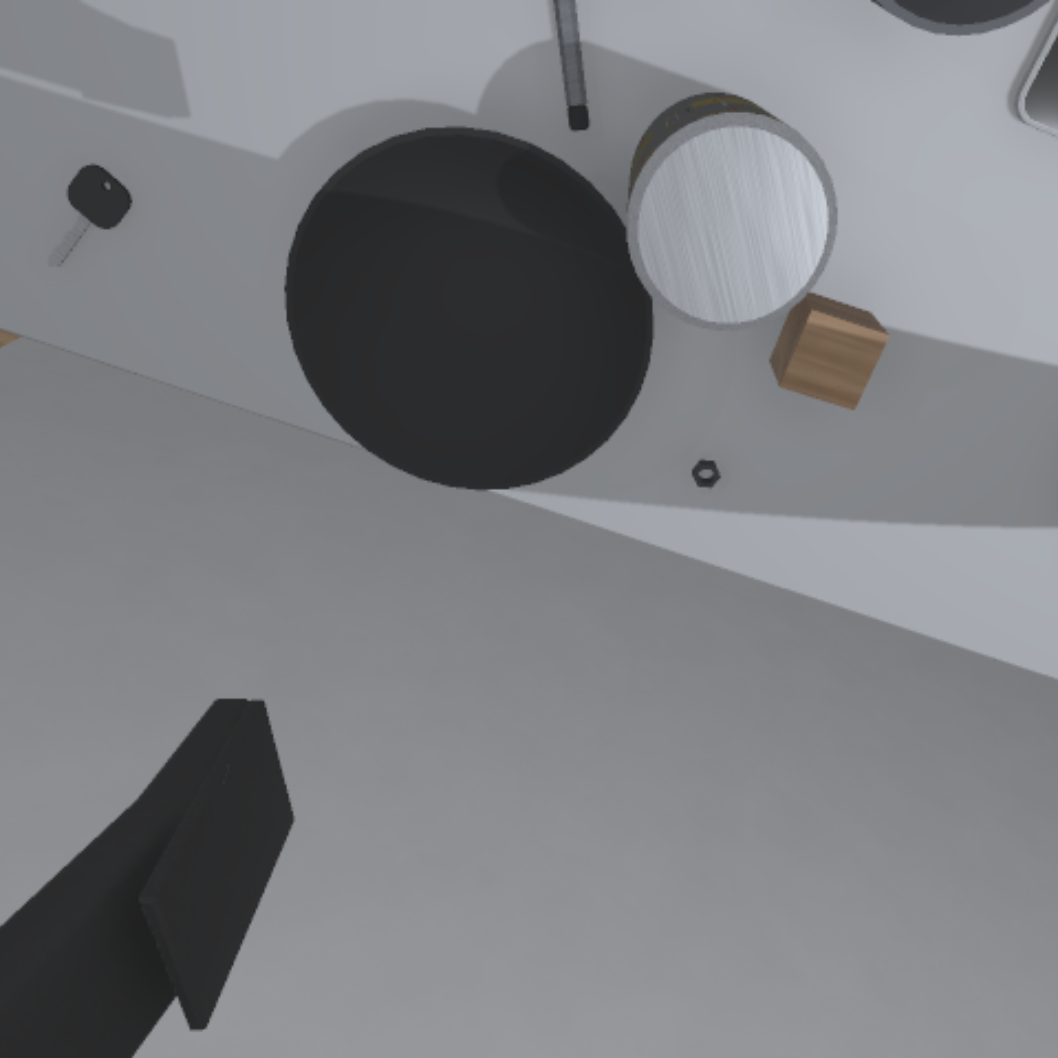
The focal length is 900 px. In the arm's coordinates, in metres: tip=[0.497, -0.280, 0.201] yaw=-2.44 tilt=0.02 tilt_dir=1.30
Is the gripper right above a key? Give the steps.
Key: pixel (91, 206)
Going straight down, the gripper lands at: (665, 287)
Gap right in the picture: about -0.262 m
Gap up in the picture: about 0.012 m
Picture right, in the arm's axes = (cos(yaw), sin(yaw)) = (cos(-2.44), sin(-2.44)) = (-0.764, -0.645)
Picture up, in the arm's axes = (-sin(yaw), cos(yaw)) = (0.645, -0.764)
Move = gap right * picture right + gap up * picture up = -0.262 * (-0.764, -0.645) + 0.012 * (0.645, -0.764) = (0.208, 0.160) m
Goal = tip + move = (0.497, -0.280) + (0.208, 0.160) = (0.705, -0.120) m
Length of the move = sqrt(0.208^2 + 0.160^2) = 0.262 m
Lined up (within 0.02 m)? 0.262 >= 0.02, so no
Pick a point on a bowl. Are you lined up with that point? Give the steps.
Bowl: pixel (468, 309)
Going straight down, the gripper lands at: (665, 287)
Gap right in the picture: about -0.093 m
Gap up in the picture: about -0.037 m
Picture right, in the arm's axes = (cos(yaw), sin(yaw)) = (cos(-2.44), sin(-2.44)) = (-0.764, -0.645)
Picture up, in the arm's axes = (-sin(yaw), cos(yaw)) = (0.645, -0.764)
Move = gap right * picture right + gap up * picture up = -0.093 * (-0.764, -0.645) + (-0.037) * (0.645, -0.764) = (0.047, 0.088) m
Goal = tip + move = (0.497, -0.280) + (0.047, 0.088) = (0.544, -0.192) m
Length of the move = sqrt(0.047^2 + 0.088^2) = 0.100 m
Lined up (within 0.02 m)? 0.100 >= 0.02, so no
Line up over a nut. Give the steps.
Nut: pixel (706, 466)
Going straight down, the gripper lands at: (665, 287)
Gap right in the picture: about 0.025 m
Gap up in the picture: about -0.119 m
Picture right, in the arm's axes = (cos(yaw), sin(yaw)) = (cos(-2.44), sin(-2.44)) = (-0.764, -0.645)
Picture up, in the arm's axes = (-sin(yaw), cos(yaw)) = (0.645, -0.764)
Move = gap right * picture right + gap up * picture up = 0.025 * (-0.764, -0.645) + (-0.119) * (0.645, -0.764) = (-0.096, 0.075) m
Goal = tip + move = (0.497, -0.280) + (-0.096, 0.075) = (0.401, -0.205) m
Length of the move = sqrt((-0.096)^2 + 0.075^2) = 0.122 m
Lined up already (within 0.02 m)? 0.122 >= 0.02, so no
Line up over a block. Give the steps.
Block: pixel (827, 351)
Going straight down, the gripper lands at: (665, 287)
Gap right in the picture: about 0.076 m
Gap up in the picture: about -0.048 m
Picture right, in the arm's axes = (cos(yaw), sin(yaw)) = (cos(-2.44), sin(-2.44)) = (-0.764, -0.645)
Picture up, in the arm's axes = (-sin(yaw), cos(yaw)) = (0.645, -0.764)
Move = gap right * picture right + gap up * picture up = 0.076 * (-0.764, -0.645) + (-0.048) * (0.645, -0.764) = (-0.089, -0.012) m
Goal = tip + move = (0.497, -0.280) + (-0.089, -0.012) = (0.408, -0.292) m
Length of the move = sqrt((-0.089)^2 + (-0.012)^2) = 0.090 m
Lined up already (within 0.02 m)? 0.090 >= 0.02, so no
